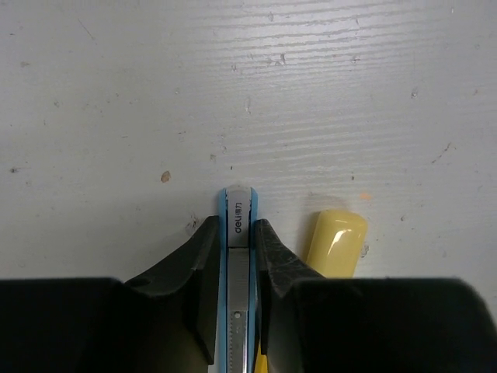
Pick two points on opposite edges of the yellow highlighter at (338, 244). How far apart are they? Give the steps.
Real span ~ 2.3 cm
Edge pixels: (313, 237), (360, 250)
Apparent span = sqrt((360 - 313)**2 + (250 - 237)**2) = 49 px
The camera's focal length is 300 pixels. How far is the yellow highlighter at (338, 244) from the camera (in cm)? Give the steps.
Depth = focal length * real span / apparent span = 300 * 2.3 / 49 = 14.1 cm
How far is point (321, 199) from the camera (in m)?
0.155
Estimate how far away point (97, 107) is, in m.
0.140
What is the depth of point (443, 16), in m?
0.145
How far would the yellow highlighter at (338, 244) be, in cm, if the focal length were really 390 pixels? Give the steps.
Depth = focal length * real span / apparent span = 390 * 2.3 / 49 = 18.3 cm
